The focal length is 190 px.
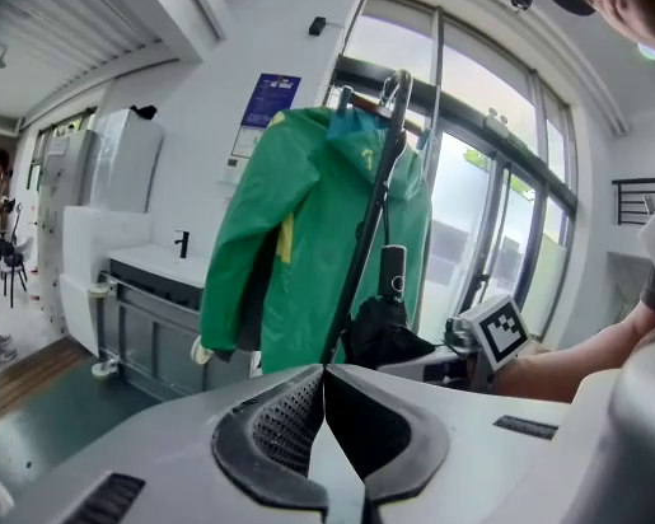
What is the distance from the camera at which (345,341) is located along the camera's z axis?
0.30 metres

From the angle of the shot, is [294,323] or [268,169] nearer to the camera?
[268,169]

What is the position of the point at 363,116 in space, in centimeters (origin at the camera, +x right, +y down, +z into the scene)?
(8.3, -33.2, 38.0)

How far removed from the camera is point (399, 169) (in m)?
0.39

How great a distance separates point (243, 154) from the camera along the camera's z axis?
3.651 feet

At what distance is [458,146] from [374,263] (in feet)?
6.20

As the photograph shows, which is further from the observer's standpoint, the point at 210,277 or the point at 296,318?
the point at 296,318

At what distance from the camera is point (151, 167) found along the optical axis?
1.06m

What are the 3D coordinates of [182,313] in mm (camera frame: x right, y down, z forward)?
(-711, 248, 782)

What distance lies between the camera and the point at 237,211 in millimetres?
317

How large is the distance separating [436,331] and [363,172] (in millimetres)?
1916

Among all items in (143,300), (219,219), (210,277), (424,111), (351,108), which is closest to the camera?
(210,277)

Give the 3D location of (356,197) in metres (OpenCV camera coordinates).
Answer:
(0.066, -0.144, 0.418)

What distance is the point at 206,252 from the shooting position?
3.858ft

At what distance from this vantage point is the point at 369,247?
0.31m

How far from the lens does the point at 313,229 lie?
402 mm

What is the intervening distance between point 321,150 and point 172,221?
4.409 ft

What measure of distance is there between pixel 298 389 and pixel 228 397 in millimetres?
32

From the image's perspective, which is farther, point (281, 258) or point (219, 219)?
point (219, 219)

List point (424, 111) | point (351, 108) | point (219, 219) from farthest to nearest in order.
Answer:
point (424, 111) > point (219, 219) > point (351, 108)

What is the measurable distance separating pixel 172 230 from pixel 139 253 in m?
0.30

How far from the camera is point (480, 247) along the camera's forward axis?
63.15 inches

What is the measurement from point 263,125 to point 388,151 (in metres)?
1.20
